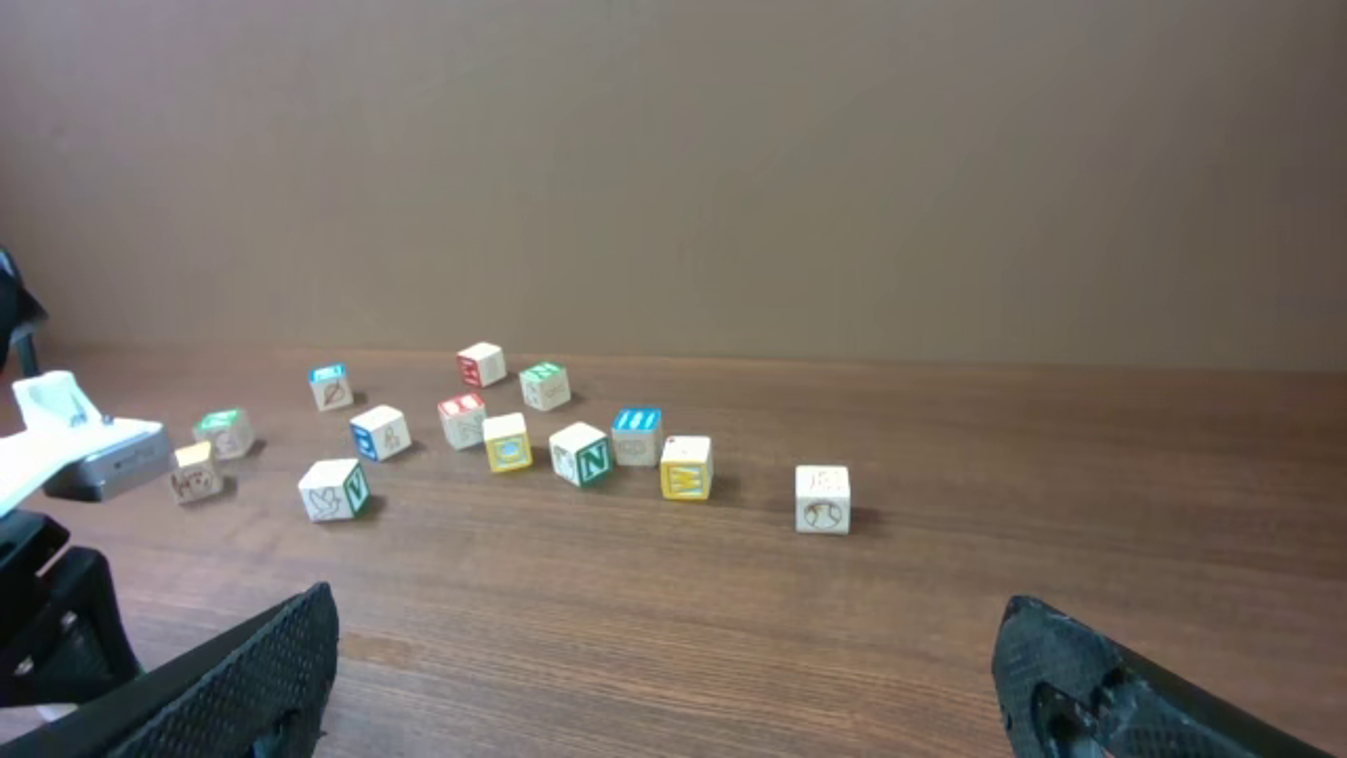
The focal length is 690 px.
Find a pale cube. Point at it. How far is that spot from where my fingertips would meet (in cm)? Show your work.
Where the fingertips would meet: at (665, 627), depth ~ 9.5 cm
Pale cube: at (821, 481), depth ~ 39.8 cm
Ahead = object depth - fingertip depth = 39.8 - 9.5 = 30.3 cm
Right of the fingertips ~ 9.0 cm
Down from the fingertips ~ 2.6 cm
Straight-line distance = sqrt(ahead**2 + right**2 + down**2) = sqrt(30.3**2 + 9.0**2 + 2.6**2) = 31.7 cm
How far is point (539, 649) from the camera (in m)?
0.34
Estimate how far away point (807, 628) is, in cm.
33.6
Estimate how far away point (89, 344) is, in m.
0.86
